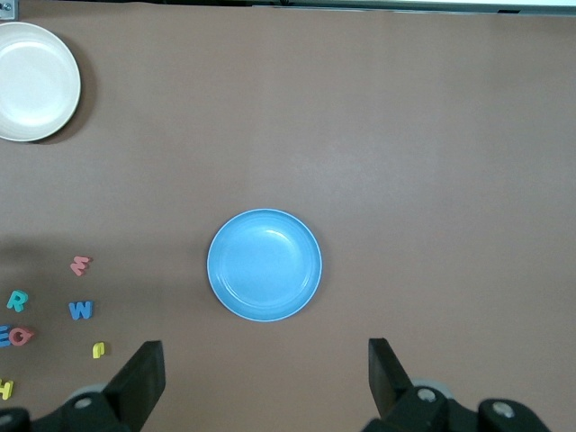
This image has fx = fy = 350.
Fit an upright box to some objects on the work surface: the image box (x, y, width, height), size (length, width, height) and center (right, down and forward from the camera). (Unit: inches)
blue plate: [207, 209, 115, 113], [7.6, 7.6, 0.7], [-1.6, 3.4, 24.3] in

